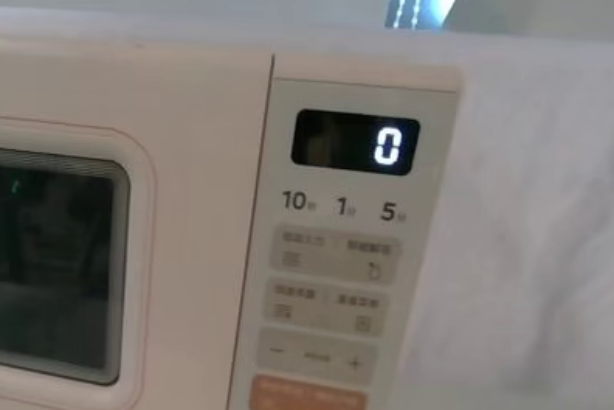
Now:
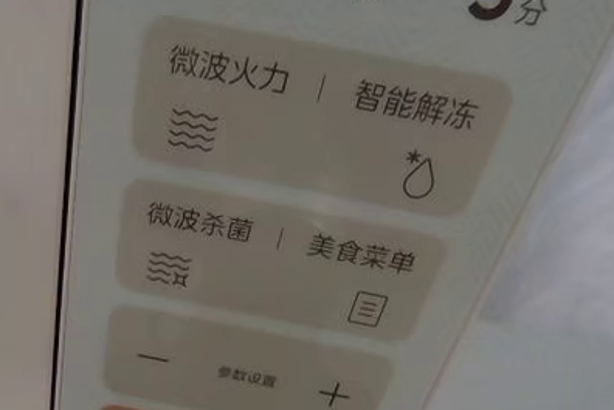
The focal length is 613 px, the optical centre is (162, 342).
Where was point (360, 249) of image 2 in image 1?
[357, 299]
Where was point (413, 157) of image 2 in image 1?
[371, 264]
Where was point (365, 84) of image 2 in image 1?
[350, 241]
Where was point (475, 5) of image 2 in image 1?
[382, 216]
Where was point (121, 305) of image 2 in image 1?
[264, 326]
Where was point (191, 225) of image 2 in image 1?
[292, 293]
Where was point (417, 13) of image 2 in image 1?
[364, 219]
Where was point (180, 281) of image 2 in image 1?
[287, 315]
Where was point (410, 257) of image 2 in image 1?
[376, 301]
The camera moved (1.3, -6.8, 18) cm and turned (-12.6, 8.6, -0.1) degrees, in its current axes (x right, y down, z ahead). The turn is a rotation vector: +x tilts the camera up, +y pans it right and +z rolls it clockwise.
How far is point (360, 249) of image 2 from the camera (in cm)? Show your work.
In image 1: (357, 299)
Lens distortion: small
Without the rotation = (357, 299) rotated by (12.6, -8.6, 0.1) degrees = (265, 163)
Parallax in x = 265 − 360 = -95 px
Pixels from centre = 265 − 162 = 103 px
Depth = (focal length × move right − pixels from centre × move ahead) / parallax = (613 × 1.3 − 103 × 18) / (-95) = (796.9 − 1854) / (-95) = -1057.1 / (-95) = 11.1 cm
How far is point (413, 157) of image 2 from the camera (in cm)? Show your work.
In image 1: (371, 264)
Lens distortion: small
Without the rotation = (371, 264) rotated by (12.6, -8.6, 0.1) degrees = (281, 127)
Parallax in x = 281 − 413 = -132 px
Pixels from centre = 281 − 162 = 119 px
Depth = (focal length × move right − pixels from centre × move ahead) / parallax = (613 × 1.3 − 119 × 18) / (-132) = (796.9 − 2142) / (-132) = -1345.1 / (-132) = 10.2 cm
